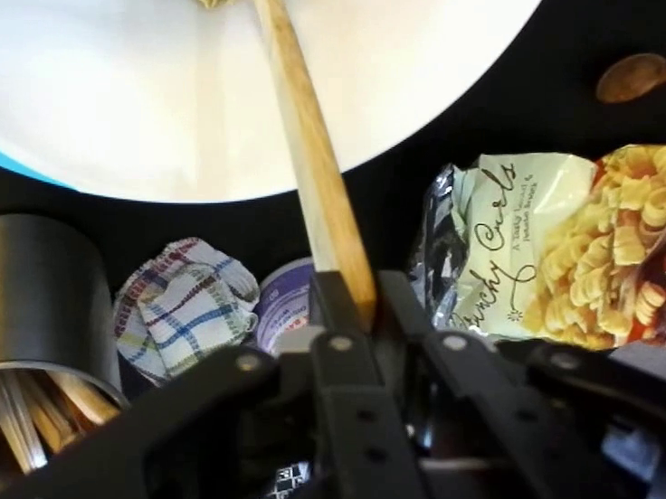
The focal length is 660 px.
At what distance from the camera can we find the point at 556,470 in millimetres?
92

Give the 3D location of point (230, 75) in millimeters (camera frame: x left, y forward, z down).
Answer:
(54, 347, -92)

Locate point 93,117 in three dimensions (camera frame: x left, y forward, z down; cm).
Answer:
(11.3, 30.3, -6.2)

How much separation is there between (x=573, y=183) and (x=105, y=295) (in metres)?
0.388

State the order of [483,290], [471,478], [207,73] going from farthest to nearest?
[483,290], [207,73], [471,478]

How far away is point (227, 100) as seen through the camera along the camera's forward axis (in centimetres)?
33.8

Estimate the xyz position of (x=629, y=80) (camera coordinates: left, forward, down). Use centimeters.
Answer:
(-23.1, 56.3, -13.3)

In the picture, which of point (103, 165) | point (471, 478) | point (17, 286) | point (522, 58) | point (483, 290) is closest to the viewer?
point (471, 478)

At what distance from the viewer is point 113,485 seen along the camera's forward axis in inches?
3.43

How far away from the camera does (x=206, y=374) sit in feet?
0.375

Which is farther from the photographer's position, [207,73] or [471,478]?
[207,73]

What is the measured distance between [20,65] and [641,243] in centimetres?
54.7

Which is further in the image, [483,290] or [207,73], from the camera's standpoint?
[483,290]

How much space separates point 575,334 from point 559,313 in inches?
1.19

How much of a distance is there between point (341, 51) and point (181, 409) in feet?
0.900

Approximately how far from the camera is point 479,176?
0.536 metres

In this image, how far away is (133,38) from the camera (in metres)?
0.340

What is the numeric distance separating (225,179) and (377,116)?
7.9 centimetres

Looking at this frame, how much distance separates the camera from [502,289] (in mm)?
572

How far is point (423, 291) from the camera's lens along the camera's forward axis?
591 millimetres

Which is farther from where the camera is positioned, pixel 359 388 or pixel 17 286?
pixel 17 286

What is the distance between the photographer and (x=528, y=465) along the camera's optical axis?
9.3cm
